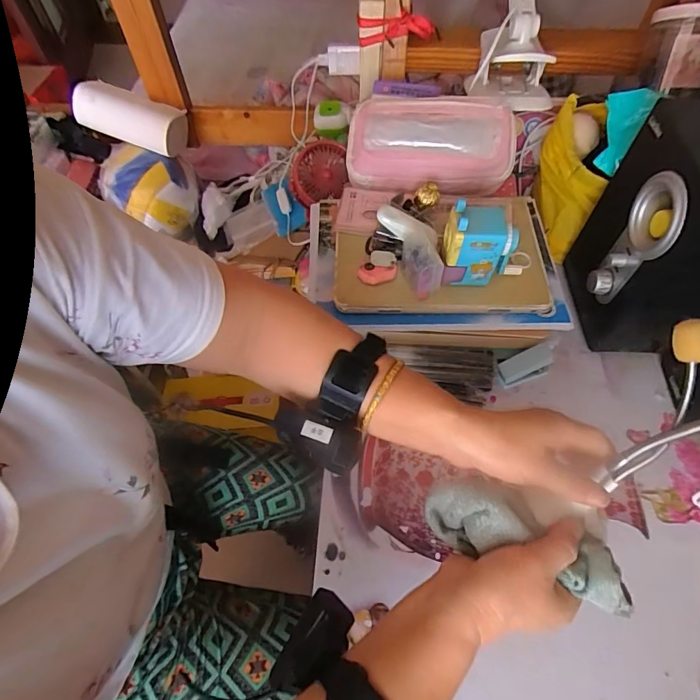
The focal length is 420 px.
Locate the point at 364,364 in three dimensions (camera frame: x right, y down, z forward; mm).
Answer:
(12, 11, 330)

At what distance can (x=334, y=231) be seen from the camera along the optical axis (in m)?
0.53

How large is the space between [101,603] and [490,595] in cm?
25.2

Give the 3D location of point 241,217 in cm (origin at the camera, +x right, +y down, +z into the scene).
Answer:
(-23.7, -28.9, 92.3)

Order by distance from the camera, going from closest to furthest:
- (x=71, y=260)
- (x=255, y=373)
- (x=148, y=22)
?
(x=71, y=260) < (x=255, y=373) < (x=148, y=22)

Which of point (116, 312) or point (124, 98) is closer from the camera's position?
point (116, 312)

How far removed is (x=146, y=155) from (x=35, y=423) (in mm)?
805

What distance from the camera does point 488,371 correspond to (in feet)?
1.59

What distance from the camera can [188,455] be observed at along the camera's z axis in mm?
603

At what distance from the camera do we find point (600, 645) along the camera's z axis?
0.37 meters

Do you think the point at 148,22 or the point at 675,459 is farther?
the point at 148,22

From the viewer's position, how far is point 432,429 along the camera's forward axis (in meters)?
0.32

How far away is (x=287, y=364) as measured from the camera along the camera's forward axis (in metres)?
0.34

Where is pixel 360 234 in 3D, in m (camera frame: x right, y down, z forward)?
(0.013, -0.141, 0.516)

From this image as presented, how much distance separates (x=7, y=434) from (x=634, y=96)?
630mm

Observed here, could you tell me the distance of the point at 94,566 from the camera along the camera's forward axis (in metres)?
0.27

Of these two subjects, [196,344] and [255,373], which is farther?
[255,373]

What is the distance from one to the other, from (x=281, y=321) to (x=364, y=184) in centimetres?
30.1

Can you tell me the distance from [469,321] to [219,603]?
48.2 cm

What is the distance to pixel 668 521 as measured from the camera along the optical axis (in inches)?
16.57

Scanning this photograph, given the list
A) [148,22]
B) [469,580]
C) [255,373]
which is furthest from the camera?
[148,22]

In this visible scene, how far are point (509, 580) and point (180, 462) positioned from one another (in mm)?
462

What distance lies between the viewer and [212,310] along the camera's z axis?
302 mm
